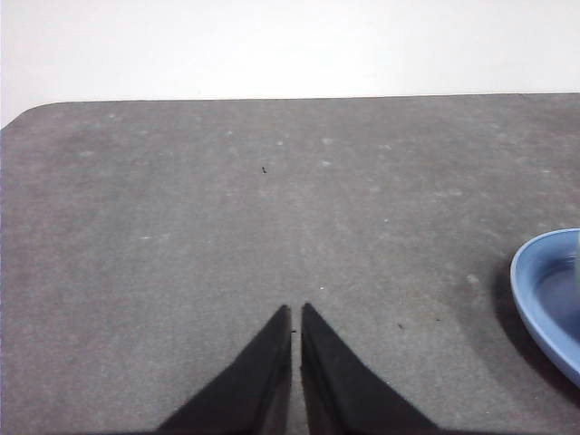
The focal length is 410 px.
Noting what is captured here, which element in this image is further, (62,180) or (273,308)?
(62,180)

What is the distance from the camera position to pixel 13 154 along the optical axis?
0.495m

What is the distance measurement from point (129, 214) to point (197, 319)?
0.522 feet

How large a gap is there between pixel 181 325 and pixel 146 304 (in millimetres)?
35

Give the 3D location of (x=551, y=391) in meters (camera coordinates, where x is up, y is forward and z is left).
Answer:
(-0.102, 0.242, -0.149)

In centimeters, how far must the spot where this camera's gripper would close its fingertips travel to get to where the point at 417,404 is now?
14.8

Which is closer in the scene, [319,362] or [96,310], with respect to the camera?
[319,362]

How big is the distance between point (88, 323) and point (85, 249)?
0.089 m

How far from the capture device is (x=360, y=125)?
2.007 ft

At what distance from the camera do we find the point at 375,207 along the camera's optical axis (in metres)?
0.413

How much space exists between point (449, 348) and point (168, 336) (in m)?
0.182

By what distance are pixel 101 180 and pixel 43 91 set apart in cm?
32.3

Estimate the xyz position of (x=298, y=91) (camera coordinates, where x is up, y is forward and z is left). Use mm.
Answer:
(220, 714, -3)

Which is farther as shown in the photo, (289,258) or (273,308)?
(289,258)

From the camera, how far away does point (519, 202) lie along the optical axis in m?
0.430

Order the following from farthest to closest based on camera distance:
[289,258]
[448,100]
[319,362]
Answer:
[448,100], [289,258], [319,362]

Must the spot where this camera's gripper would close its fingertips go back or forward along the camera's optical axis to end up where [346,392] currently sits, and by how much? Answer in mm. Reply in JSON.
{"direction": "back", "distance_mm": 47}

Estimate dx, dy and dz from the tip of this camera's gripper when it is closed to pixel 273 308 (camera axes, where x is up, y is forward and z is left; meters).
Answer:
(-0.035, 0.168, 0.018)

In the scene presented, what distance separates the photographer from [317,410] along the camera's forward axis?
0.094m

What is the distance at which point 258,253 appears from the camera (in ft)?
1.132

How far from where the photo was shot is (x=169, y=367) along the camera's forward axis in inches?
9.78

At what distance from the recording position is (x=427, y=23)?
2.251ft

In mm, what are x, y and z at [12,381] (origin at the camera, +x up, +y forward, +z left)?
(-94, 237, 164)

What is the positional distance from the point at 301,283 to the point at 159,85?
0.502 meters

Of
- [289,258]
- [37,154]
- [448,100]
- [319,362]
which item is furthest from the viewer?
[448,100]

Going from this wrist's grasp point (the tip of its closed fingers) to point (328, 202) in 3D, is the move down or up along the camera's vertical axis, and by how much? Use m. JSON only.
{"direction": "up", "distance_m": 0.045}

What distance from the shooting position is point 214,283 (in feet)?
1.026
